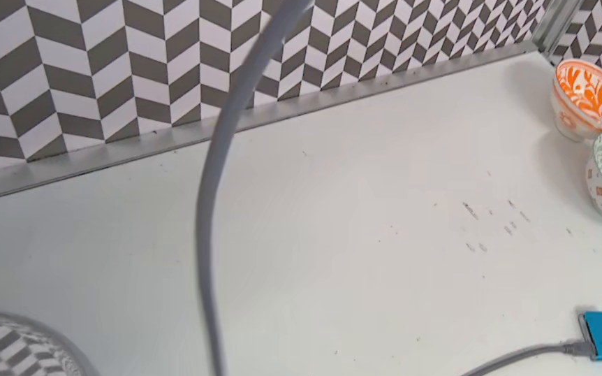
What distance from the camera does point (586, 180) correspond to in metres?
0.451

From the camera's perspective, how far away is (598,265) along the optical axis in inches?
16.81

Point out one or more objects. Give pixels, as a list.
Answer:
- cord [515, 353]

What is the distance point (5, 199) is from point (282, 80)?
22.1 cm

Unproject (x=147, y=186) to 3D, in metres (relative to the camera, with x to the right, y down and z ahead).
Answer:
(-0.112, 0.000, 0.413)

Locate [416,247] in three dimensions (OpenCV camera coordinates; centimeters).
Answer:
(10.6, 5.1, 40.9)

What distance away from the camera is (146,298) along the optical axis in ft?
1.168

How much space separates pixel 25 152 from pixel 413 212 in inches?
11.69

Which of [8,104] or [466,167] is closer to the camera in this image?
[8,104]

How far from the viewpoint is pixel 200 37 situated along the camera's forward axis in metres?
0.388

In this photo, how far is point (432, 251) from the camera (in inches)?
16.09

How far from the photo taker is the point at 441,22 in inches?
20.32

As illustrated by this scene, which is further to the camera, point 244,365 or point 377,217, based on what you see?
point 377,217

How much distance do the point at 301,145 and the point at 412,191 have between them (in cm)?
11.4

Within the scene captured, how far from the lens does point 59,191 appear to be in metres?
0.404

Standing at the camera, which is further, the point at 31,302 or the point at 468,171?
the point at 468,171

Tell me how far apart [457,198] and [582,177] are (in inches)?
7.38

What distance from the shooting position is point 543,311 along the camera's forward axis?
1.271ft
